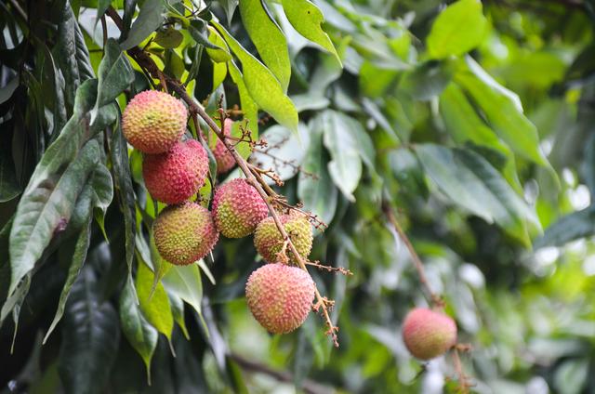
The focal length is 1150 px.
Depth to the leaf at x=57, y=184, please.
20.4 inches.

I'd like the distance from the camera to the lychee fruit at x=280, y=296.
21.6 inches.

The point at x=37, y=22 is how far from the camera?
24.4 inches.

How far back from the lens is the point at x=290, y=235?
22.2 inches.

